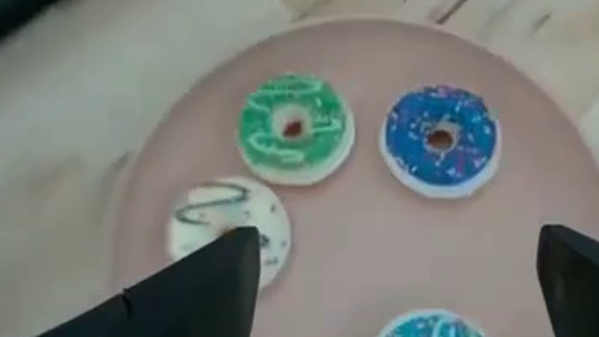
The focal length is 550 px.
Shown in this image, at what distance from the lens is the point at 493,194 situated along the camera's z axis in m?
0.218

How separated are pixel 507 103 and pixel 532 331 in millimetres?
91

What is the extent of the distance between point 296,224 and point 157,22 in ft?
0.420

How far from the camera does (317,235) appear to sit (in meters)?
0.223

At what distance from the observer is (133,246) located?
0.714ft

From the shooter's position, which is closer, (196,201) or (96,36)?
(196,201)

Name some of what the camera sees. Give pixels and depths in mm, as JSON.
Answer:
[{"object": "pink plate", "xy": [561, 196], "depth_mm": 205}]

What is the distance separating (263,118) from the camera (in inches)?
8.94

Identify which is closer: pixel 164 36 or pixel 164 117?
pixel 164 117

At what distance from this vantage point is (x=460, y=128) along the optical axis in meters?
0.214

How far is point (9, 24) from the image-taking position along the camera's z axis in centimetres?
28.3

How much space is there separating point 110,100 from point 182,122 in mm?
53

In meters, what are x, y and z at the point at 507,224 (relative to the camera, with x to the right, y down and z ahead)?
(0.084, 0.023, 0.213)

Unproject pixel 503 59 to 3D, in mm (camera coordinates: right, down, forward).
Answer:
(85, -45, 219)

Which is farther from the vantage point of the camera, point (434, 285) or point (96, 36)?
point (96, 36)

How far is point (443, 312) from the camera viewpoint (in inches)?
7.57

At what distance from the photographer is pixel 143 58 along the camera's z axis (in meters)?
0.270

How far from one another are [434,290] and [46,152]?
182mm
